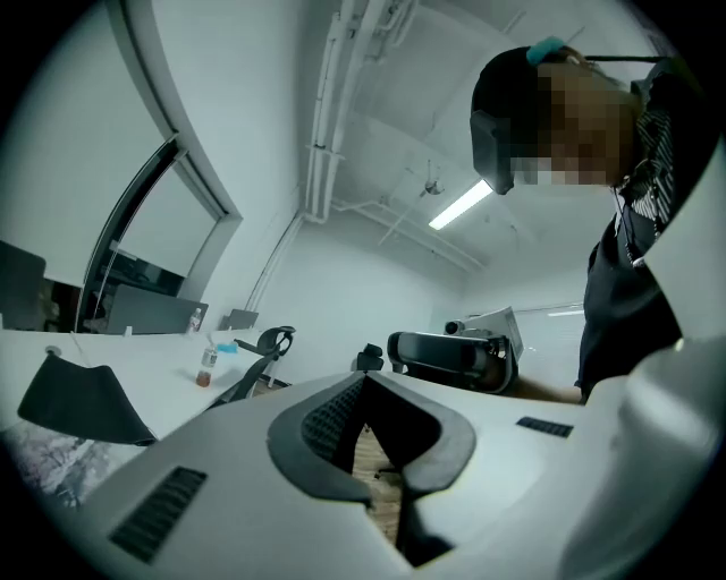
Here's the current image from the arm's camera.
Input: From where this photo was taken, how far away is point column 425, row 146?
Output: Roughly 1.73 m.
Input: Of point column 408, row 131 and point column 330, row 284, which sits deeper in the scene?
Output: It's point column 330, row 284.
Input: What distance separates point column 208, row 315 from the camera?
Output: I'd say 1.20 m.
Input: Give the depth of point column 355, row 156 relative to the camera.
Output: Depth: 2.18 m.
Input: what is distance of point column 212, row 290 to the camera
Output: It's roughly 1.18 m from the lens.
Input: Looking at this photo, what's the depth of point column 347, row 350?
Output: Approximately 2.65 m.
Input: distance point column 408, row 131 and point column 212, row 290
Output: Straight line: 2.69 m.
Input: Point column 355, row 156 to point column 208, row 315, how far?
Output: Around 2.71 m.
